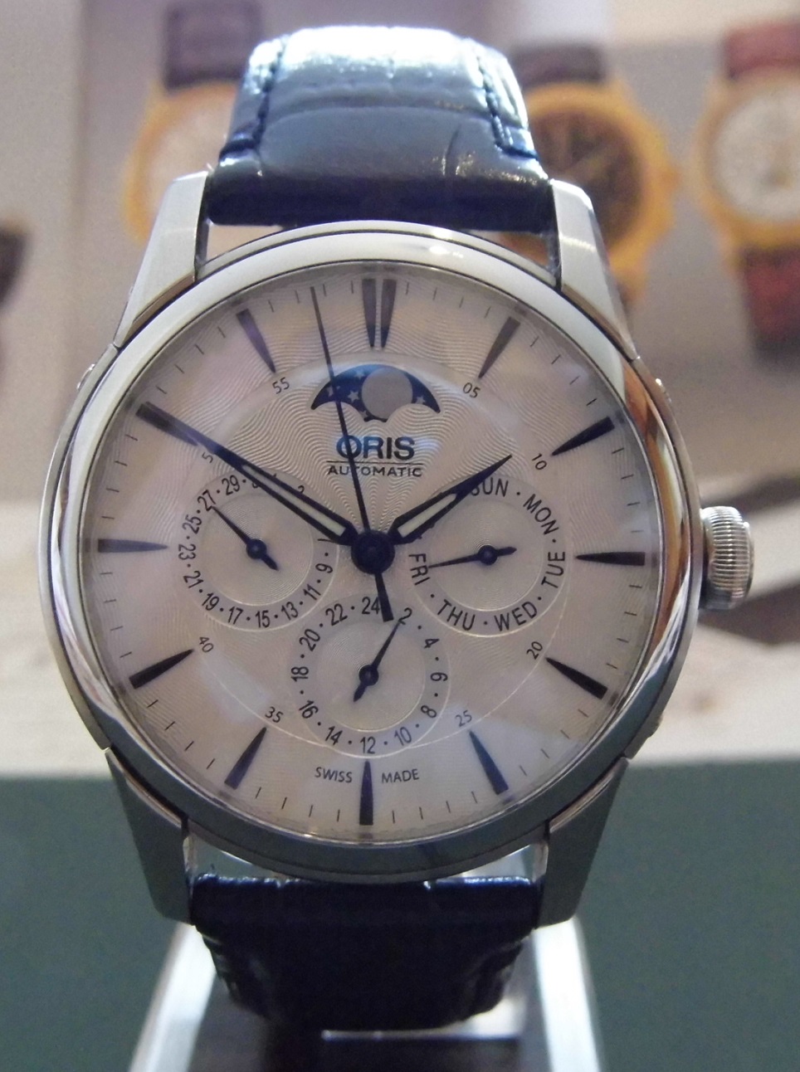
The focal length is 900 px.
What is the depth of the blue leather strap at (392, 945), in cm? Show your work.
Edge pixels: (379, 25), (366, 1030)
Actual size ≈ 9.0 cm
Apparent size = √((379 - 366)² + (1030 - 25)²) = 1005 px
Distance = focal length × actual size / apparent size = 900 × 9.0 / 1005 = 8.1 cm
